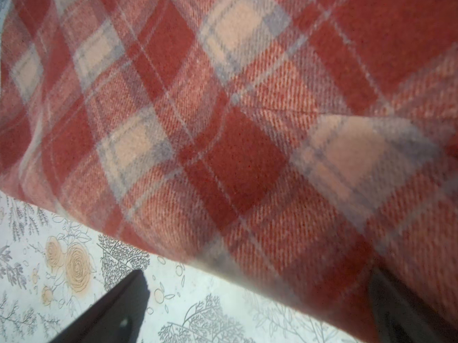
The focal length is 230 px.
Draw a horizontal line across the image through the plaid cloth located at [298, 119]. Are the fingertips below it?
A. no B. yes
B
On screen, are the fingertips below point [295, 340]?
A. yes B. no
B
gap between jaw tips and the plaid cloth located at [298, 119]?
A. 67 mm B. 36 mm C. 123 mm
A
